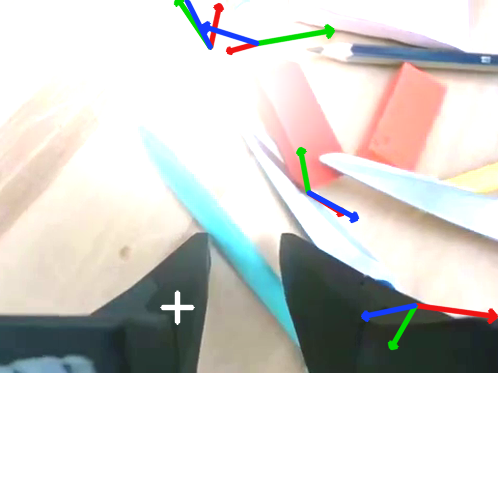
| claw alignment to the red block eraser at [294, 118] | 1.8 centimetres right / 3.8 centimetres up. |
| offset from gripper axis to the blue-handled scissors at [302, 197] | 2.1 centimetres right / 1.2 centimetres up. |
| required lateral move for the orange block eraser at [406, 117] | Right. |
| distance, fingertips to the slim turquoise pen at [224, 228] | 0.9 centimetres. |
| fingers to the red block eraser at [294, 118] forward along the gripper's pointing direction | 2.0 centimetres. |
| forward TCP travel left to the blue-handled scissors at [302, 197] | 1.1 centimetres. |
